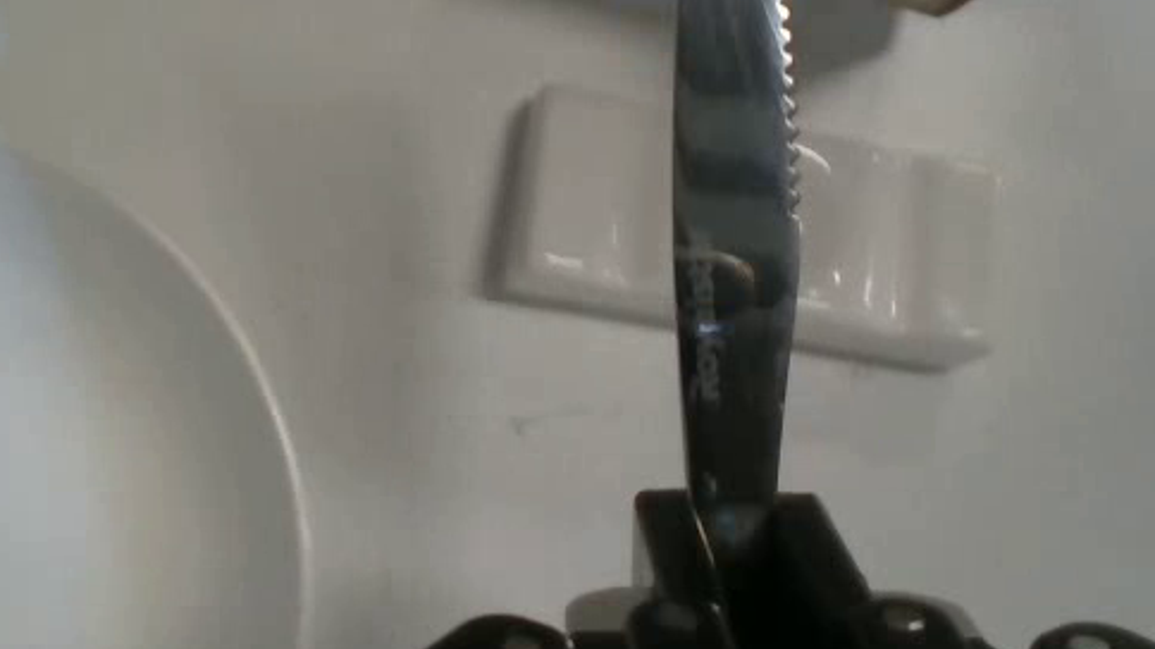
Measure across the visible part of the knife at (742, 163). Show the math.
Real size ≈ 1.5 cm
Endpoints: (674, 163), (795, 163)
Size in the image = 795 − 674 = 121 px
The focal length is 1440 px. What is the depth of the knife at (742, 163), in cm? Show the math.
Distance = focal length × real size ÷ size in the image = 1440 × 1.5 ÷ 121 = 17.9 cm
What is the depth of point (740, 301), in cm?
17.9
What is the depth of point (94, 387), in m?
0.292
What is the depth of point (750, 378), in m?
0.179
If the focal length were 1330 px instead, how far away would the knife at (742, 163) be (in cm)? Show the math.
Distance = focal length × real size ÷ size in the image = 1330 × 1.5 ÷ 121 = 16.5 cm
